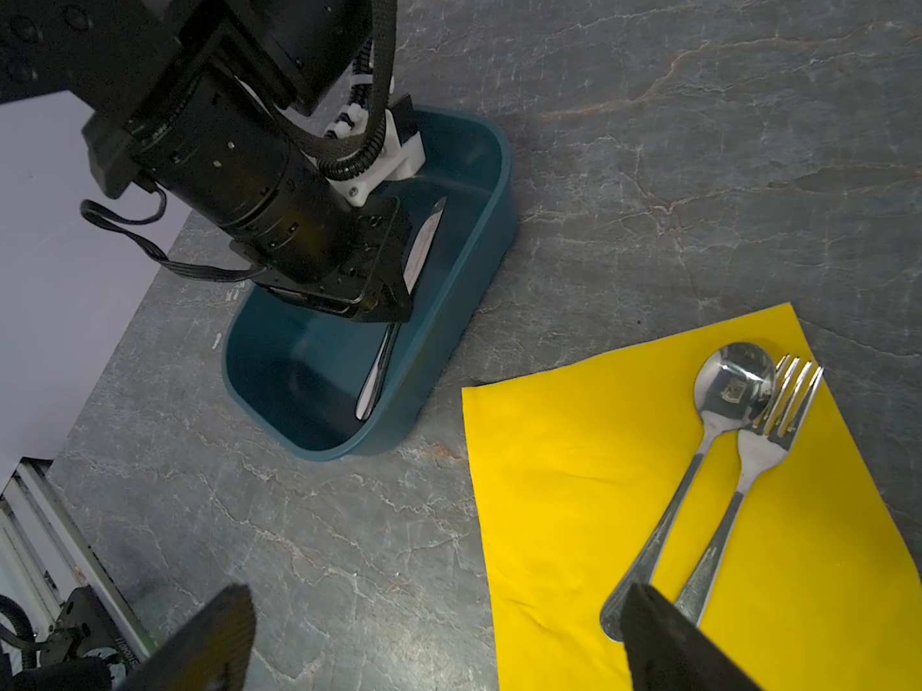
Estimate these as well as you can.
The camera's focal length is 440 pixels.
In a vertically flipped version of this photo, is the spoon at 731,384 on the right or left?
=> right
If a left-to-right scan line sweeps across the photo, does it pass the gripper before or after the spoon at 731,384?
=> before
